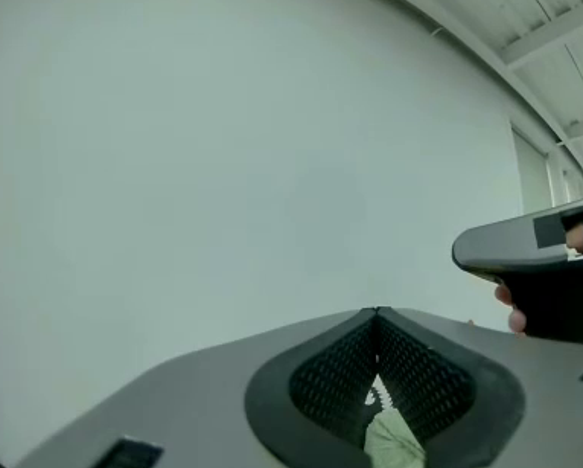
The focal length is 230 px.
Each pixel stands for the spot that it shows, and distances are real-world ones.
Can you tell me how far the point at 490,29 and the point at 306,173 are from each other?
1839mm

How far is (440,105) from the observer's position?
0.951 m

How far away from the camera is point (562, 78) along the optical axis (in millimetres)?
788

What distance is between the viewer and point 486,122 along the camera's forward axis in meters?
1.062

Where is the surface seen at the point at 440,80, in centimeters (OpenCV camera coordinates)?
(85.2, -93.0, 96.4)

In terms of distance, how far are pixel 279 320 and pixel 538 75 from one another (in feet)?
9.157

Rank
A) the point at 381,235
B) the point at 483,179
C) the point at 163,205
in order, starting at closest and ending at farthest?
the point at 163,205, the point at 381,235, the point at 483,179

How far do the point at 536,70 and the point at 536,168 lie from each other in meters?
1.212

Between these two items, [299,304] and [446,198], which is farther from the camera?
[446,198]

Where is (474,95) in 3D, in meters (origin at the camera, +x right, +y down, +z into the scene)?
(1.228, -0.961, 1.044)

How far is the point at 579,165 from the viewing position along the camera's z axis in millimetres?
1745

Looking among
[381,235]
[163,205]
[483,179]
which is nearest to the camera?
[163,205]

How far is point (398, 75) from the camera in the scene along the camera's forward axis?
2.916 ft

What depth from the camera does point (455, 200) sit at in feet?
3.106

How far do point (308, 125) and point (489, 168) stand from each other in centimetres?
121.9

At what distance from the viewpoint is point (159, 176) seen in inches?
26.77

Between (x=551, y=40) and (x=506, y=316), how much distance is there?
6.621ft

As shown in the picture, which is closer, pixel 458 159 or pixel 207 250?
pixel 207 250

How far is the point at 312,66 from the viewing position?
2.588ft

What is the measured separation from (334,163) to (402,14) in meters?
1.232

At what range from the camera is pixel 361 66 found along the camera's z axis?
840mm

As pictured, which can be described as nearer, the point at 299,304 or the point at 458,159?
the point at 299,304

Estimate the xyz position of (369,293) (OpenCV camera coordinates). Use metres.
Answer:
(0.279, 0.232, 0.828)
